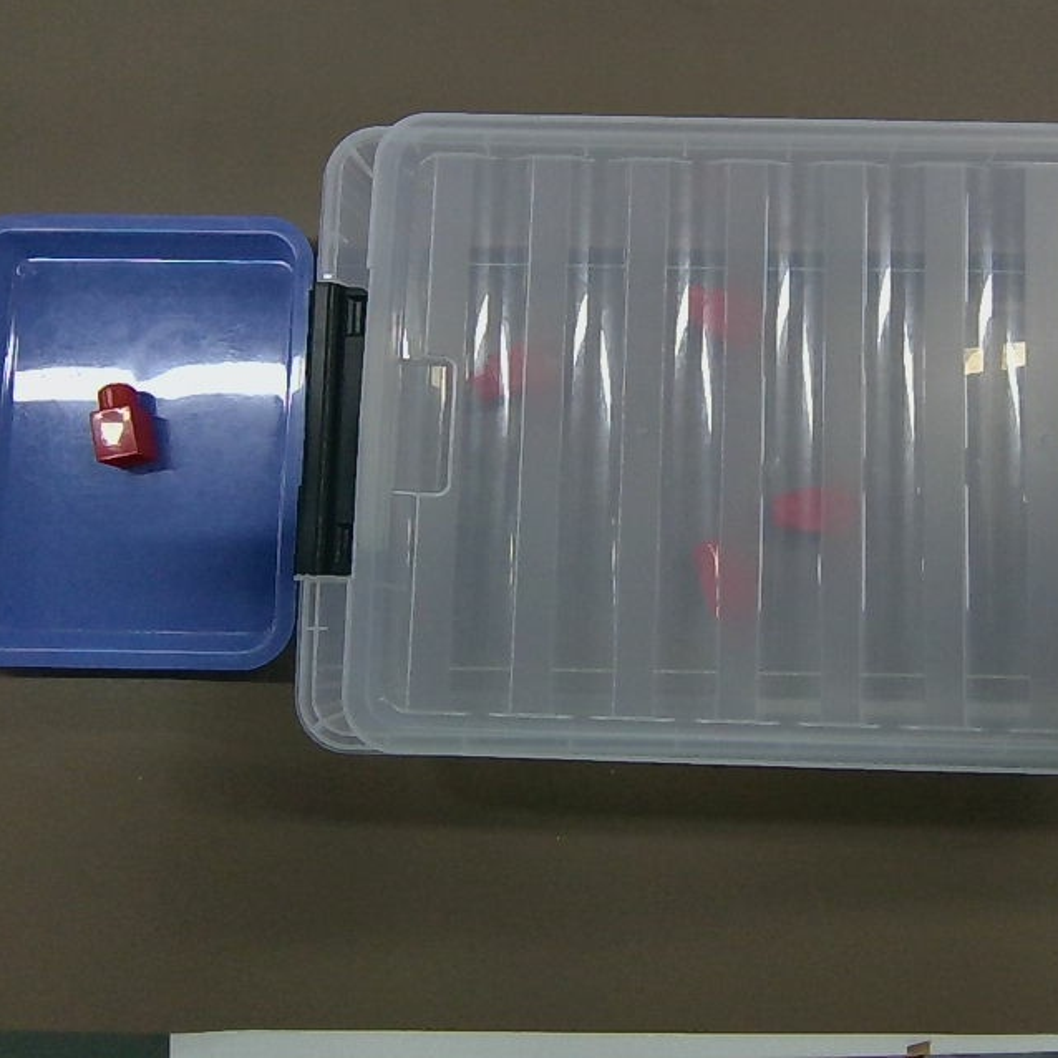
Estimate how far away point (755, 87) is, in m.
0.888
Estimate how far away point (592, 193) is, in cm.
70.4
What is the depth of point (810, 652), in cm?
67.0
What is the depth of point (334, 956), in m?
0.816
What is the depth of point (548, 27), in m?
0.893
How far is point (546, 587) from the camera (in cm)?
67.2
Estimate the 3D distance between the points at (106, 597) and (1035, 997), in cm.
73.5
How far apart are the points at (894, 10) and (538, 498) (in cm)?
50.3
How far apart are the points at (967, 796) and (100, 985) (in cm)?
63.8
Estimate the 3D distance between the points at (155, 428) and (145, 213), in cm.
17.0
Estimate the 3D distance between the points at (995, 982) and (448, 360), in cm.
58.3
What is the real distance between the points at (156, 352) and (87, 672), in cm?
24.2
